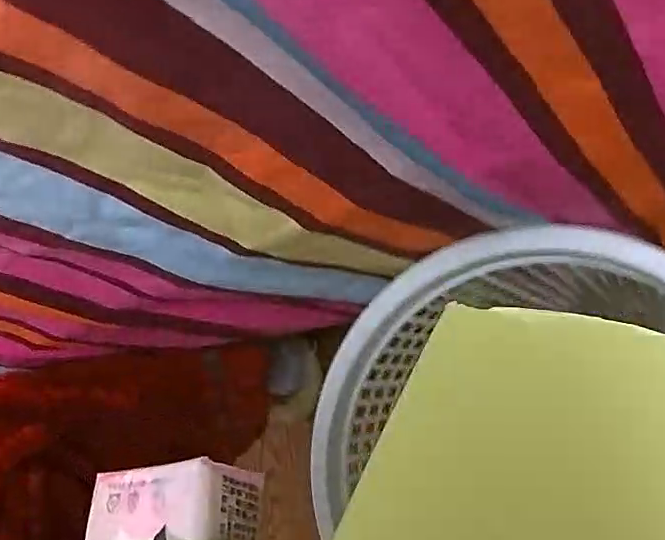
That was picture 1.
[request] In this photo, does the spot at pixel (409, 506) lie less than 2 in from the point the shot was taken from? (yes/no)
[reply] no
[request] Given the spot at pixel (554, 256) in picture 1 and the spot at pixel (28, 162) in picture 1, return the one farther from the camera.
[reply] spot at pixel (554, 256) in picture 1
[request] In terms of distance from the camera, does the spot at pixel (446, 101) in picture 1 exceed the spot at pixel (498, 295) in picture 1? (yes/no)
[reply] no
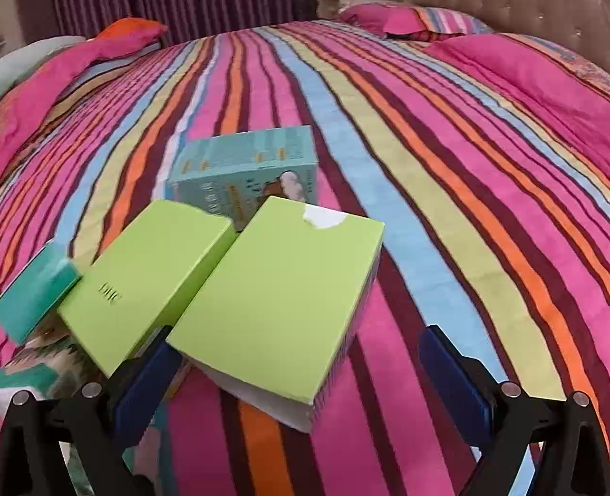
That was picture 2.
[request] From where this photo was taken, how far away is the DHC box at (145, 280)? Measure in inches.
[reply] 4.3
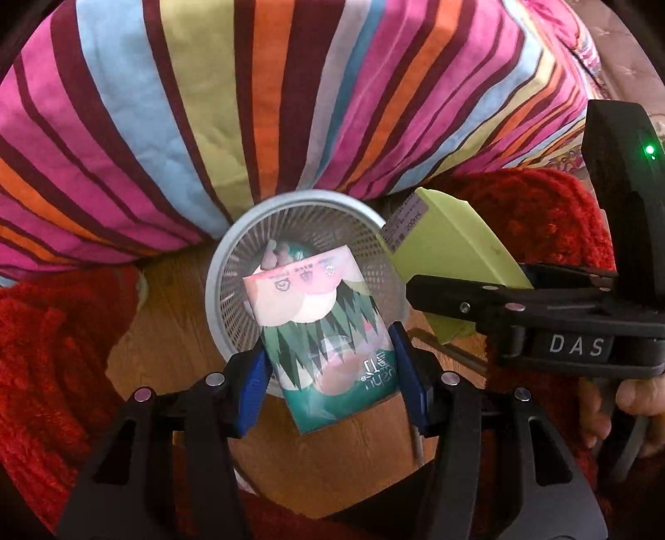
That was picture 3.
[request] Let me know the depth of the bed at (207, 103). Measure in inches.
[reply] 4.0
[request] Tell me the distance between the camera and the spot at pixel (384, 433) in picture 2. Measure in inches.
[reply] 4.2
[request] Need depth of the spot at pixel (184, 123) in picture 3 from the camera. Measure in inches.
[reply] 4.2
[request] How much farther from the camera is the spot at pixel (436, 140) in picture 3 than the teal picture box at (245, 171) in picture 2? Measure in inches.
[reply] 2.8
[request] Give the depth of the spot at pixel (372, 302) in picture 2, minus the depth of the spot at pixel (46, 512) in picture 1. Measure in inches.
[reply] -5.4
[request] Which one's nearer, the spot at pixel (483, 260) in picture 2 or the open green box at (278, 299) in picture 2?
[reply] open green box at (278, 299) in picture 2
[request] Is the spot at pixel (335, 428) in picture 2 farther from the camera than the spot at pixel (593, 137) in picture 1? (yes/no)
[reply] no
